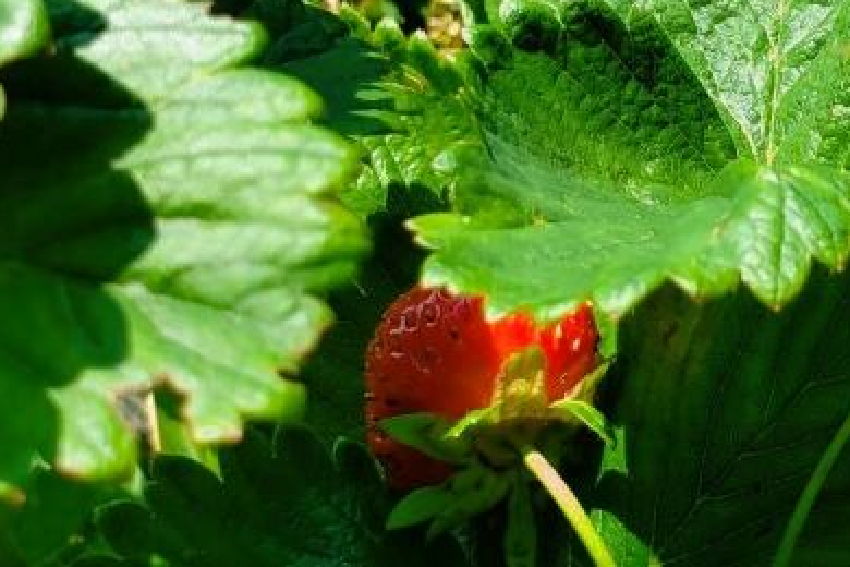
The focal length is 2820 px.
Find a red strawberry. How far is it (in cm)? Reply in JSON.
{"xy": [456, 369], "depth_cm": 28.0}
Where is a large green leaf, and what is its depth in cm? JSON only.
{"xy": [776, 1], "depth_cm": 30.8}
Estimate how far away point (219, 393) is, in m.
0.240
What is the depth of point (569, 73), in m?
0.294
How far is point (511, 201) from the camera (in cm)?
27.5
